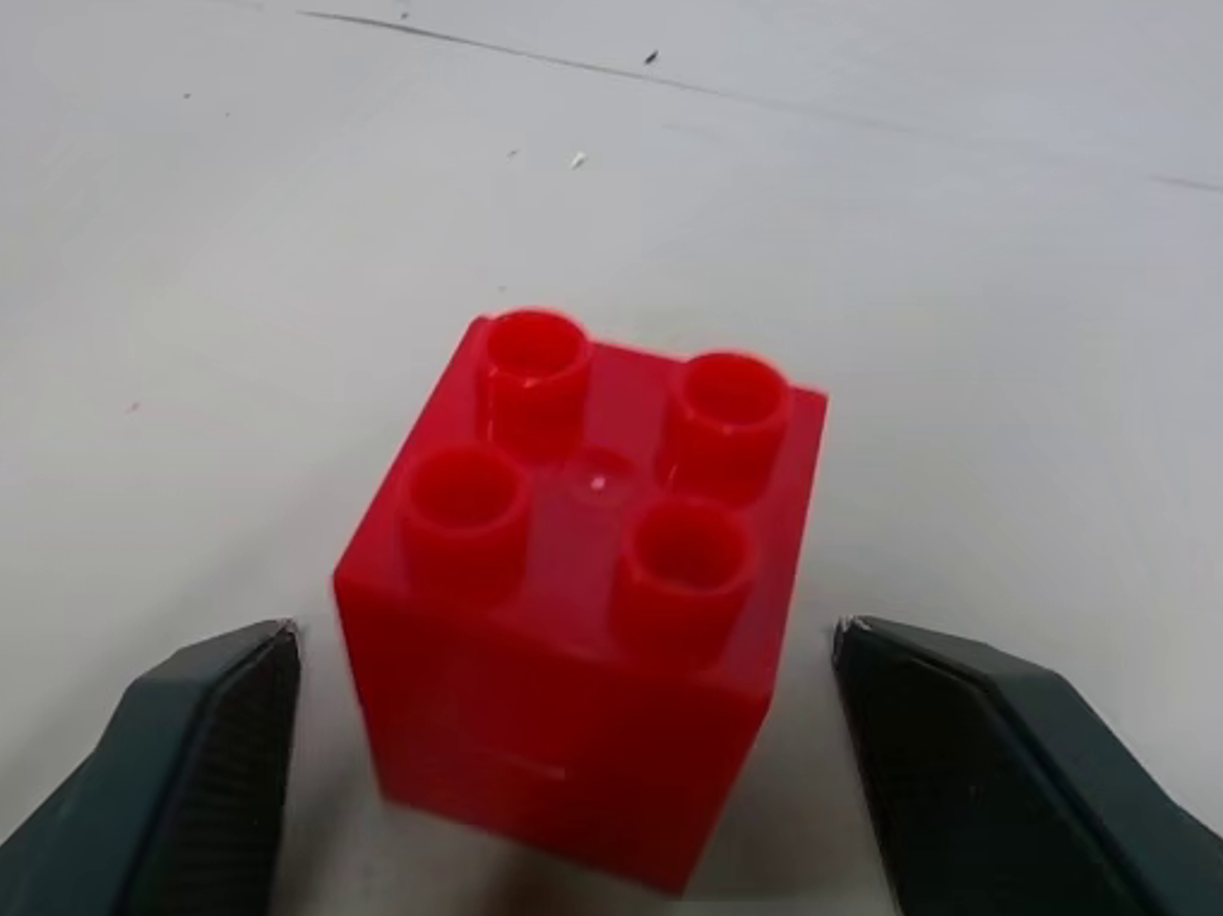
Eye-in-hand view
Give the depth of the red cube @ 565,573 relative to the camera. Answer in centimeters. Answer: 7.3 cm
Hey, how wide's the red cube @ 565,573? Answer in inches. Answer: 1.3 in
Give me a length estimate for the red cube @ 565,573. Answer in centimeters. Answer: 4.9 cm
